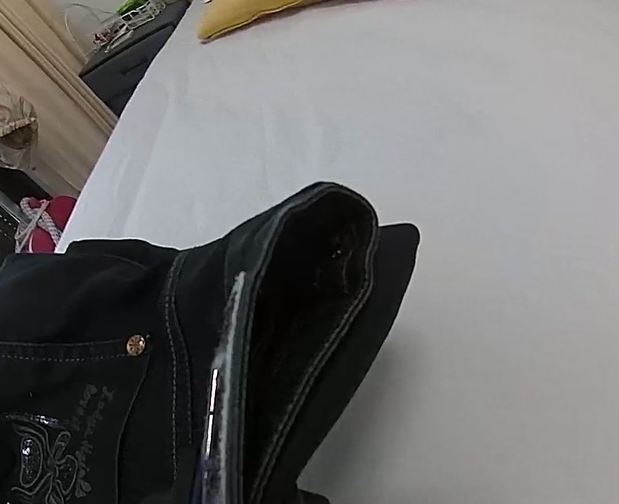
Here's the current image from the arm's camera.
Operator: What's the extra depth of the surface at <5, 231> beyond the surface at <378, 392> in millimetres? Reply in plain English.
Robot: Just about 1089 millimetres.
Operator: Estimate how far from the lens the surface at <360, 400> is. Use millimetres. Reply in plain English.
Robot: Somewhere near 221 millimetres.
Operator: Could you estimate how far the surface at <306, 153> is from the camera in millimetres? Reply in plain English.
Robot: The surface at <306, 153> sits about 381 millimetres away.
